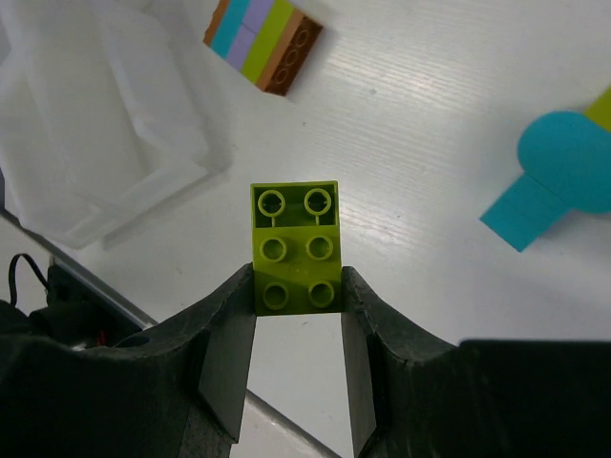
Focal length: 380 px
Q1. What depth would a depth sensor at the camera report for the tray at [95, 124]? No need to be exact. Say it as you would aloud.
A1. Thirty-nine centimetres

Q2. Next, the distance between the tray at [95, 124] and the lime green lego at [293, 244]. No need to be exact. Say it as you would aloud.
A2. Thirty-five centimetres

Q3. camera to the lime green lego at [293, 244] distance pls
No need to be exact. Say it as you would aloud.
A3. Thirteen centimetres

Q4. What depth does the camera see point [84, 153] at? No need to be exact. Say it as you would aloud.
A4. Thirty-seven centimetres

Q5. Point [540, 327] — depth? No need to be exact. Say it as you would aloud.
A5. Twenty-five centimetres

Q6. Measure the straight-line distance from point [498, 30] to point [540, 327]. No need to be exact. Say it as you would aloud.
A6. Twenty centimetres

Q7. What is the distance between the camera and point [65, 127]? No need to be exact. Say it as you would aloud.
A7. Thirty-six centimetres

